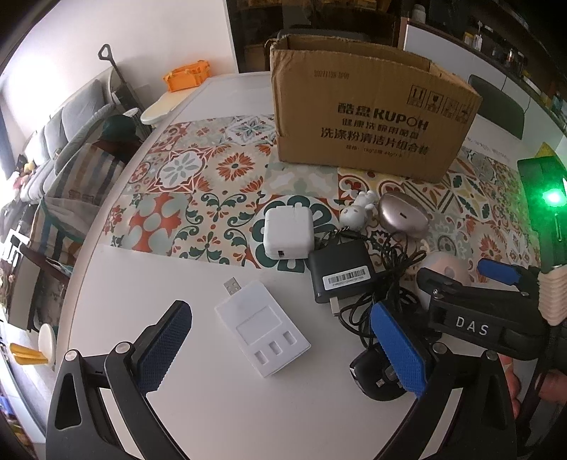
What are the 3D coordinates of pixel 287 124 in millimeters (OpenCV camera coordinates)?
(6, -128, 215)

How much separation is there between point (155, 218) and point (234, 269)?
138 mm

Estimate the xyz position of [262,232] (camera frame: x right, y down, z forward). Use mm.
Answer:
(-20, -8, 229)

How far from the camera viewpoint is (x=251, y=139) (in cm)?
31.3

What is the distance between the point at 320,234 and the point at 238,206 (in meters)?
0.10

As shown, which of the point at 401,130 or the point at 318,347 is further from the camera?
the point at 401,130

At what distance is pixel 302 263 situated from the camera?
209 mm

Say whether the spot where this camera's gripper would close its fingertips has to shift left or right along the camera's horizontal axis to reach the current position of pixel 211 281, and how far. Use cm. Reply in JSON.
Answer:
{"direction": "left", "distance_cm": 7.0}

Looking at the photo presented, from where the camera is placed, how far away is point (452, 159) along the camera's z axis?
0.656 ft

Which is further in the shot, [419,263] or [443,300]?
[419,263]

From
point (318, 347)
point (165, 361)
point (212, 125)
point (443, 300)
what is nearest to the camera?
point (165, 361)

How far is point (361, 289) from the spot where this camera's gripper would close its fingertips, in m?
0.07

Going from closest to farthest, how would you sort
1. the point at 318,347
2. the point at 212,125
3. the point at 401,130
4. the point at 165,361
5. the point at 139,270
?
1. the point at 165,361
2. the point at 318,347
3. the point at 401,130
4. the point at 139,270
5. the point at 212,125

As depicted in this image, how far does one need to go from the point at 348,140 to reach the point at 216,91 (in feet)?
1.40

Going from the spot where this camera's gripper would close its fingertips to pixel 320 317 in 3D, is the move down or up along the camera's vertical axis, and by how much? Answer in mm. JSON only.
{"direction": "down", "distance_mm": 33}

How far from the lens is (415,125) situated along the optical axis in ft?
0.59

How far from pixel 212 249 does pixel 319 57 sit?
219mm

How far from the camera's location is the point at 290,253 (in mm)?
193

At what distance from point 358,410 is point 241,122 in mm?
438

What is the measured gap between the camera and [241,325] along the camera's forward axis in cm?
16.8

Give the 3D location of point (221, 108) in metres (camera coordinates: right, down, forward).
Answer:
(-0.125, -0.278, 0.385)

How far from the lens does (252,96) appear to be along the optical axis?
1.325 ft

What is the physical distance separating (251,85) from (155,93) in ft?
5.15

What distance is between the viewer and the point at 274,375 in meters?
0.16

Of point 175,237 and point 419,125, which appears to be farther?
point 175,237

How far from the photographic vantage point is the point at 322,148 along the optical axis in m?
0.24

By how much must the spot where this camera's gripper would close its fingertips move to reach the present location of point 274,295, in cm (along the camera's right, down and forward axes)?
(-0.6, 1.6, 6.6)
